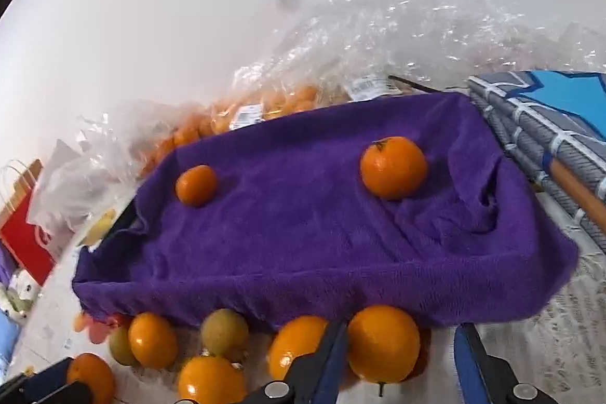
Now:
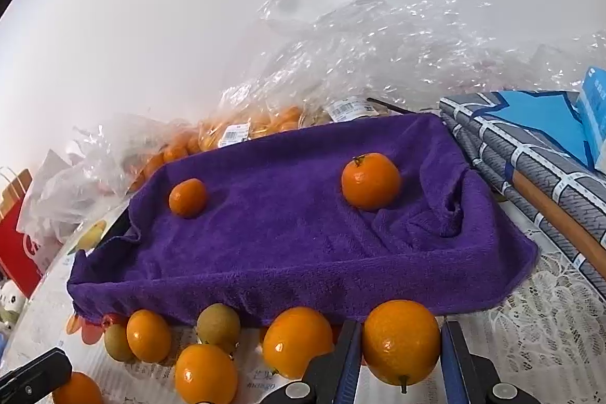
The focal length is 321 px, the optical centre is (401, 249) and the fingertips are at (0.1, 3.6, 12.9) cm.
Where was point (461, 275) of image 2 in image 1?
[496, 283]
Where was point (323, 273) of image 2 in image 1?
[339, 280]
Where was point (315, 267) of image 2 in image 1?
[329, 273]
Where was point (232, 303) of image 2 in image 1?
[239, 308]
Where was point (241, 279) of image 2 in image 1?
[248, 284]
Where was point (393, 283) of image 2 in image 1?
[419, 291]
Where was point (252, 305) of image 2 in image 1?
[261, 311]
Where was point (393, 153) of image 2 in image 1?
[418, 136]
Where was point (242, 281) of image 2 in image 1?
[250, 286]
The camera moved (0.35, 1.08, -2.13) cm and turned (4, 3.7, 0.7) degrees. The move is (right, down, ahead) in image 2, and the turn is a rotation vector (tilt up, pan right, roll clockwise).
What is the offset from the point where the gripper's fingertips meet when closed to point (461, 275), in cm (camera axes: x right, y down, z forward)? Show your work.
In image 1: (496, 283)
Lens distortion: small
With the camera's turn undone = (496, 283) rotated by (-4, -3.7, -0.7) degrees = (475, 304)
Disparity in y = 304 - 275 = 29 px
Pixels from centre = 304 - 249 = 55 px
Depth = (focal length · move down - pixels from centre · move ahead) / disparity = (321 · 1.08 - 55 · (-2.13)) / 29 = (346.68 - (-117.15)) / 29 = 463.83 / 29 = 16.0 cm
Right of the camera = (x - centre x) · depth / focal length = (461 - 401) · 16.0 / 321 = 3.0 cm
Down from the camera = (y - centre y) · depth / focal length = (275 - 249) · 16.0 / 321 = 1.3 cm
From the fingertips = (right, down, depth) - fingertips = (3.0, 1.3, 16.0) - (0.1, 3.6, 12.9) = (2.9, -2.3, 3.1) cm
Is that point where the fingertips would close? no
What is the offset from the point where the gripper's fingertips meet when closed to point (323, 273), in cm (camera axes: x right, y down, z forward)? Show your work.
In image 1: (339, 280)
Lens distortion: small
With the camera's turn undone = (339, 280) rotated by (-4, -3.7, -0.7) degrees = (317, 304)
Disparity in y = 304 - 273 = 31 px
Pixels from centre = 304 - 249 = 55 px
Depth = (focal length · move down - pixels from centre · move ahead) / disparity = (321 · 1.08 - 55 · (-2.13)) / 31 = (346.68 - (-117.15)) / 31 = 463.83 / 31 = 15.0 cm
Right of the camera = (x - centre x) · depth / focal length = (323 - 401) · 15.0 / 321 = -3.6 cm
Down from the camera = (y - centre y) · depth / focal length = (273 - 249) · 15.0 / 321 = 1.1 cm
From the fingertips = (right, down, depth) - fingertips = (-3.6, 1.1, 15.0) - (0.1, 3.6, 12.9) = (-3.7, -2.5, 2.1) cm
Is that point where the fingertips would close? no
